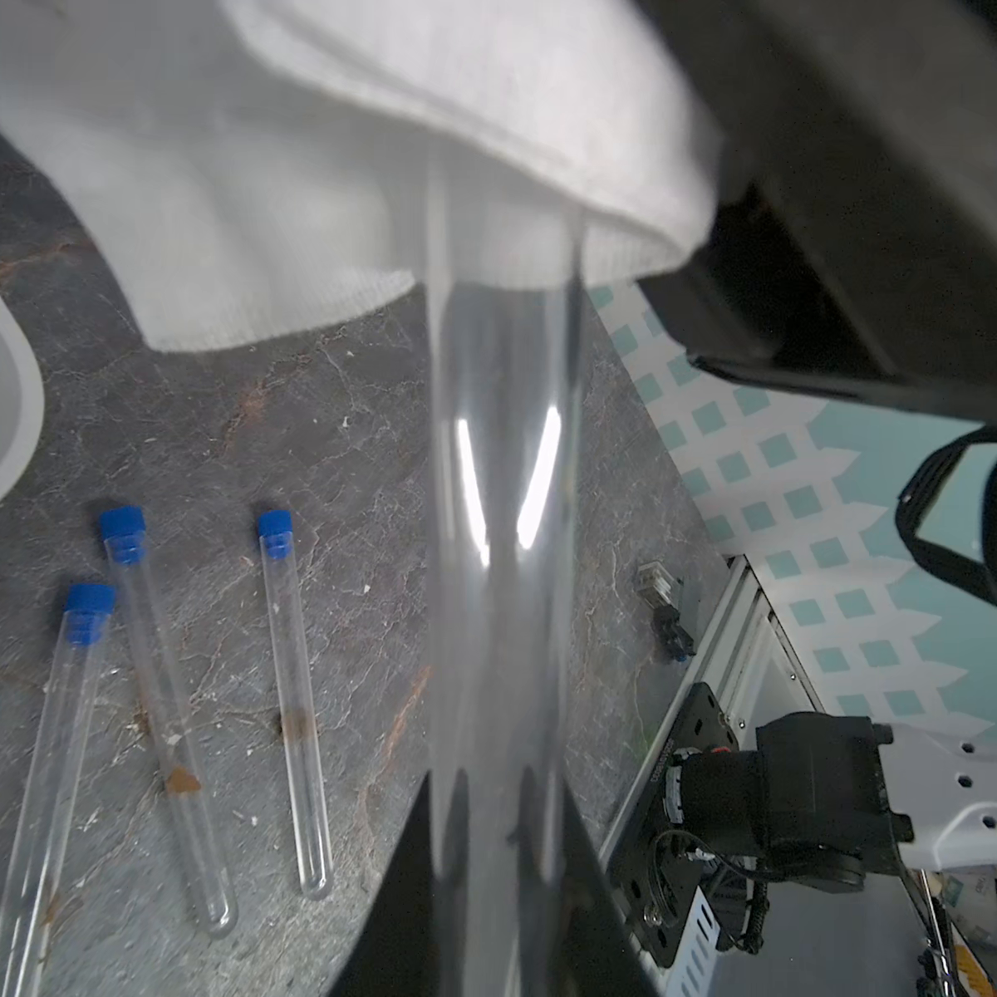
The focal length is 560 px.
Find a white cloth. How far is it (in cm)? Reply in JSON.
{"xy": [156, 88], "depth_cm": 5.1}
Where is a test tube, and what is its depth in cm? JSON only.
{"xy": [123, 524], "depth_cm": 23.1}
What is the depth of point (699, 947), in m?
0.386
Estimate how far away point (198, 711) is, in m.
0.232
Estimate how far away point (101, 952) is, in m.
0.189
